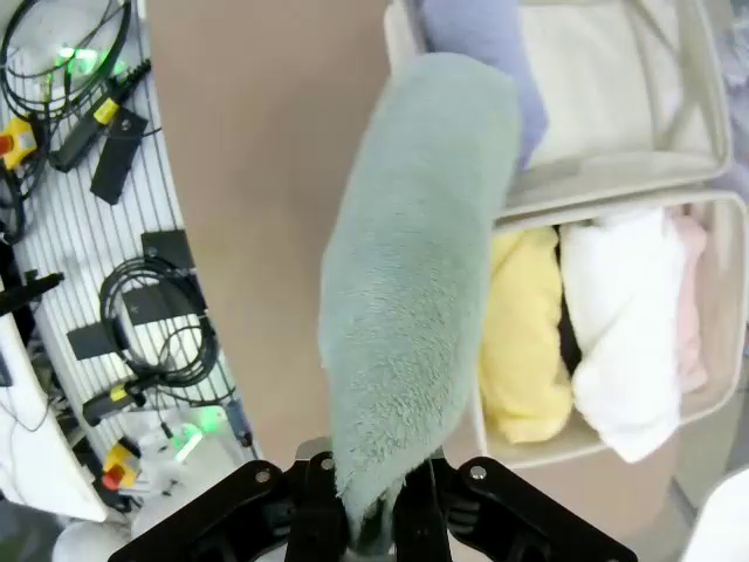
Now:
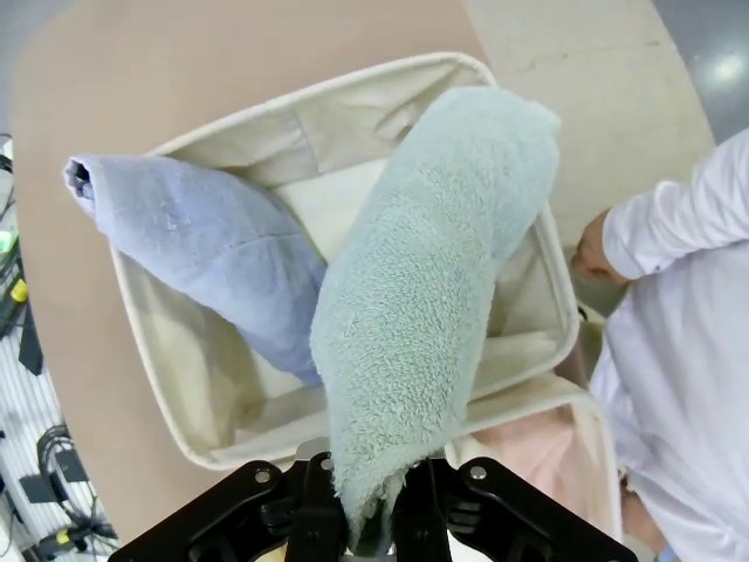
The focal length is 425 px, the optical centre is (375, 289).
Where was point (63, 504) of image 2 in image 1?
[123, 353]
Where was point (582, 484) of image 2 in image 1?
[705, 289]
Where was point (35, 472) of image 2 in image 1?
[90, 322]
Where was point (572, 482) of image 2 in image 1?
[697, 289]
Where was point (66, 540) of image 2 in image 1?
[122, 395]
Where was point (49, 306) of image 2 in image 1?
[186, 102]
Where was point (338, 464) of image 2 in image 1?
on the gripper
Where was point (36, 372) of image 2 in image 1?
[111, 201]
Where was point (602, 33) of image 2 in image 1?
out of view
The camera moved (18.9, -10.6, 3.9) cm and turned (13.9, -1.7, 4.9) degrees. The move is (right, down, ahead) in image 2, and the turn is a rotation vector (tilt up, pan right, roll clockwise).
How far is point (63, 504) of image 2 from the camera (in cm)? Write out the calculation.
In image 1: (123, 353)
Lens distortion: too large to triangulate
Depth by eye ~ 58.6 cm
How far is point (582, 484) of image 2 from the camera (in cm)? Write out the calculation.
In image 1: (705, 289)
Lens distortion: too large to triangulate
Depth by eye ~ 29.4 cm
